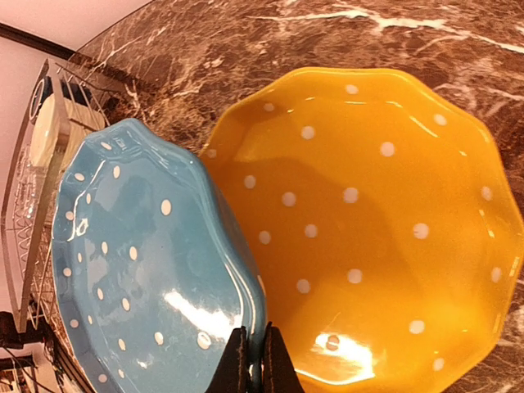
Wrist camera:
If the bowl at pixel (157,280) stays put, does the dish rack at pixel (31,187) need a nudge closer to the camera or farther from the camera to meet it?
closer
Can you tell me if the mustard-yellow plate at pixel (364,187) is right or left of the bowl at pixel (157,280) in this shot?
right
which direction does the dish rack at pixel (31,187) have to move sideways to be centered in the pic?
right
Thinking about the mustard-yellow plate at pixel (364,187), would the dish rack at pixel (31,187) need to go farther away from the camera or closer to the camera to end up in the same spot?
closer
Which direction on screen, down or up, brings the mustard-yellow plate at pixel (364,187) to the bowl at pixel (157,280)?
down
